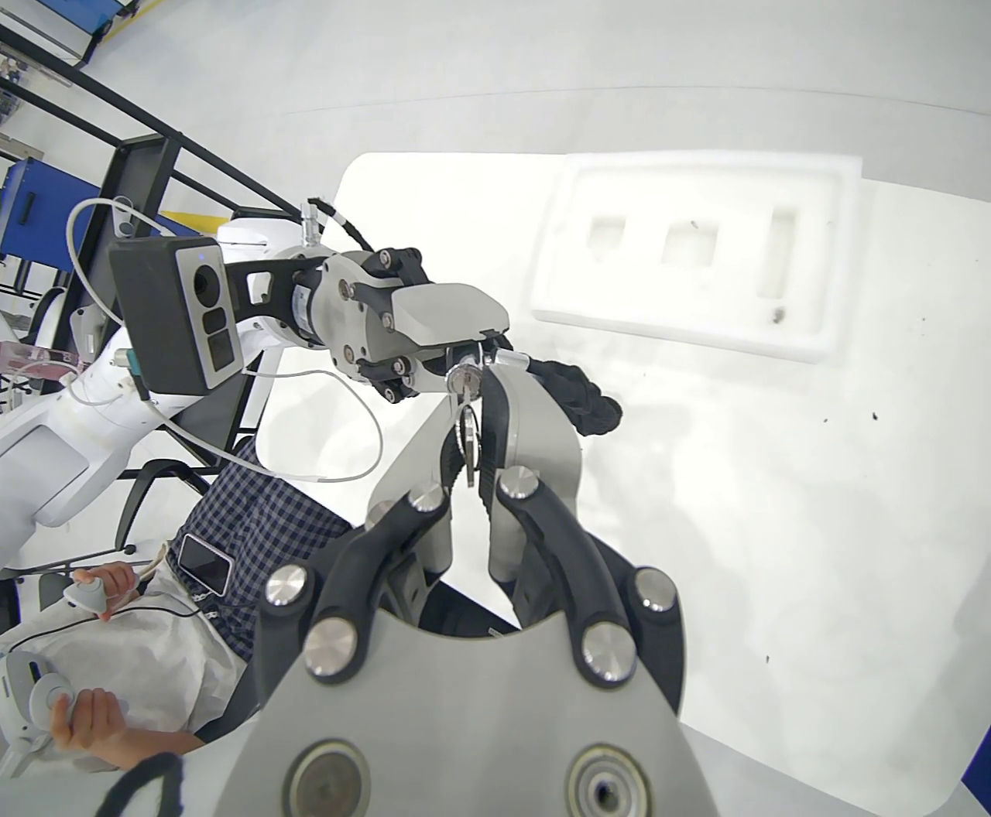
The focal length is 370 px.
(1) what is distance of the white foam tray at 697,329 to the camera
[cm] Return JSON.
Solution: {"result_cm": 37.7}
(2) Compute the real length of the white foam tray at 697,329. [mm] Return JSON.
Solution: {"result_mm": 316}
